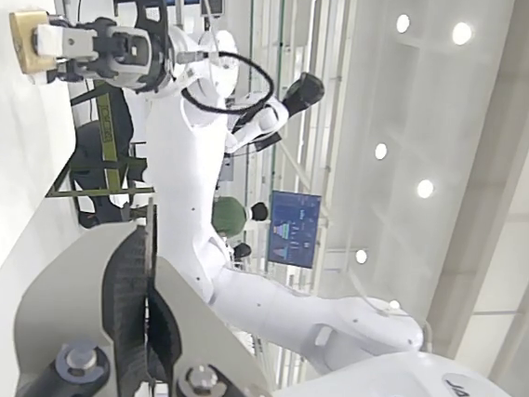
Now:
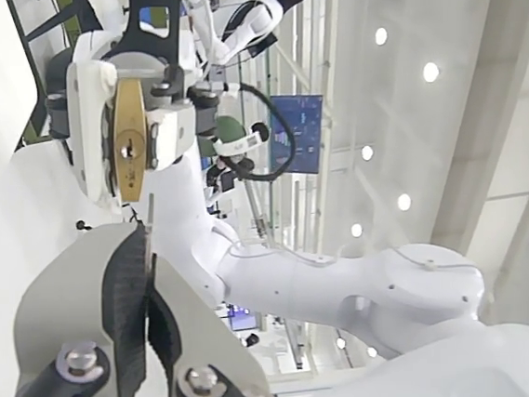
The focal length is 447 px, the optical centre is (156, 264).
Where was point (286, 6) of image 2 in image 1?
[292, 112]
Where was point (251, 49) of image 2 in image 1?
[257, 144]
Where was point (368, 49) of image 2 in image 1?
[368, 161]
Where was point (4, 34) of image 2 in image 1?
[60, 93]
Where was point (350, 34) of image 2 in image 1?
[351, 146]
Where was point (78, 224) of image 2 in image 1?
hidden
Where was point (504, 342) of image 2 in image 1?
[418, 359]
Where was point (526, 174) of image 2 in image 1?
[512, 291]
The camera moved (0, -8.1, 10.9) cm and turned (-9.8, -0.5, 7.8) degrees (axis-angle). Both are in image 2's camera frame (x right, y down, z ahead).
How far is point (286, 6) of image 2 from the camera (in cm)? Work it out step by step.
Same point in image 1: (292, 112)
Lens distortion: too large to triangulate
Estimated depth ≈ 235.0 cm
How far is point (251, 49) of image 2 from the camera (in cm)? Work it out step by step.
Same point in image 1: (257, 144)
Lens distortion: small
Corrected for the turn = (257, 144) rotated by (9.8, 0.5, -7.8) degrees = (244, 43)
Shift in x = 244 − 251 = -7 px, too small to triangulate
Estimated depth ≈ 241.7 cm
